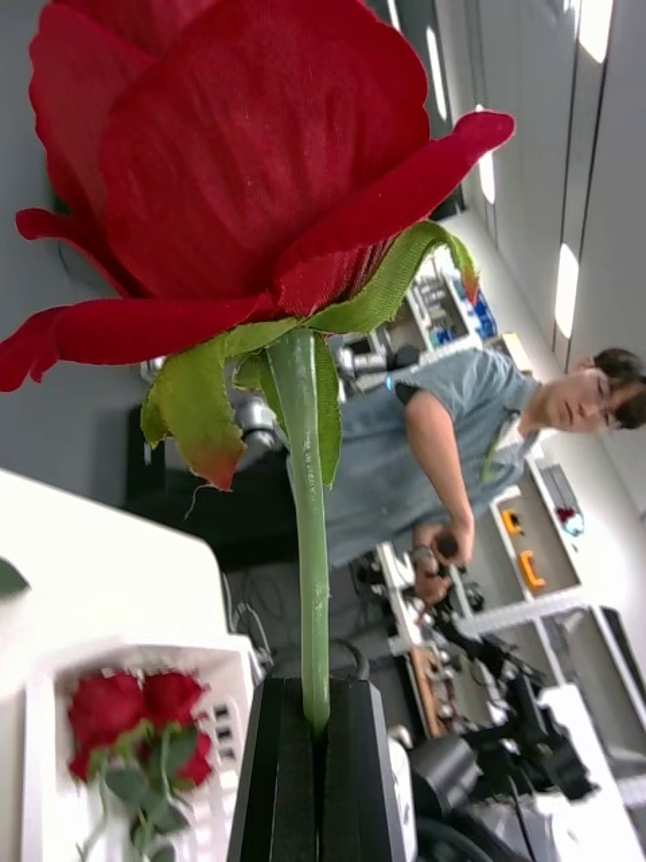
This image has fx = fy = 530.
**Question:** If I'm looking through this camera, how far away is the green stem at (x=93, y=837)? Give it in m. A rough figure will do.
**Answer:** Around 0.50 meters.

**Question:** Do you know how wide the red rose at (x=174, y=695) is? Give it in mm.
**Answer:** That'd be about 65 millimeters.

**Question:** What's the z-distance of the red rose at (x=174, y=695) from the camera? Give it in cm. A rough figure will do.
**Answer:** Roughly 57 centimeters.

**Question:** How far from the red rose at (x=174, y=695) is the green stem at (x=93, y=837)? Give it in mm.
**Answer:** Around 138 millimeters, point to point.

